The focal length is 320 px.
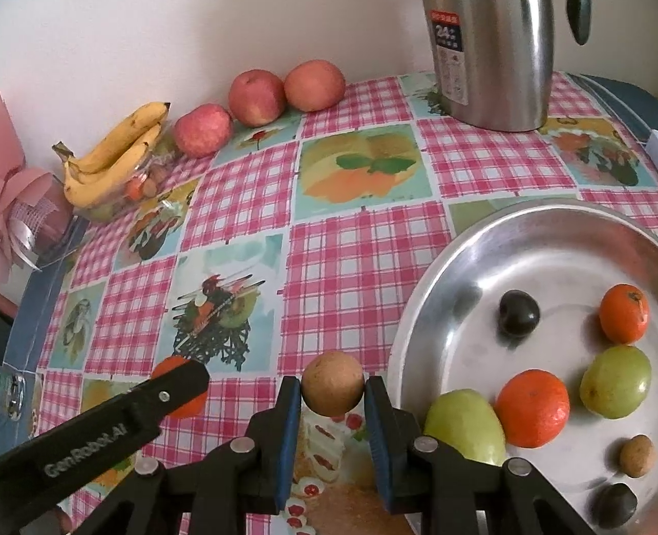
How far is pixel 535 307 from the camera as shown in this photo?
148 millimetres

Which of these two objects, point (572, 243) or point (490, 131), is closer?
point (572, 243)

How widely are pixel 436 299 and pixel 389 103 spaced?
268mm

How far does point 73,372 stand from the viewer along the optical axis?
0.851ft

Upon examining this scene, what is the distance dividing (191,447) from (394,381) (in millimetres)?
154

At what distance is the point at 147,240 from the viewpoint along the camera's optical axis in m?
0.323

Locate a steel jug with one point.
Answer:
[489, 40]

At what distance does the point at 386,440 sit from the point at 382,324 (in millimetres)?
118

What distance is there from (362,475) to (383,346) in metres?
0.078

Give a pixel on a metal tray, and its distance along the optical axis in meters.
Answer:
(463, 281), 0.170 meters

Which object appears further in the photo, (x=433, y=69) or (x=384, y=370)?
(x=433, y=69)

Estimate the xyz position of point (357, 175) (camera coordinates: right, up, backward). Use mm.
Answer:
(24, 81, -266)

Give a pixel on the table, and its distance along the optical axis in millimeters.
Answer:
[351,266], 220 millimeters

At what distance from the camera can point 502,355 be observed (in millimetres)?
156

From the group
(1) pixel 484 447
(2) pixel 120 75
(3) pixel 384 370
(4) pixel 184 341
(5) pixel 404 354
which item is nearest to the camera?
(1) pixel 484 447

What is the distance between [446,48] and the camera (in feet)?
0.727

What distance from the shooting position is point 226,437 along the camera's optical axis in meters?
0.178

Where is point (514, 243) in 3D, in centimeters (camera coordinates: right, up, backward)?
(11.5, 1.8, -17.2)

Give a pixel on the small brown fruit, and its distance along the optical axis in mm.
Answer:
(333,384), 113 mm

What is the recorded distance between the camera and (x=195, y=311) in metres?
0.244

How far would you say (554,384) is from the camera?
0.370 ft
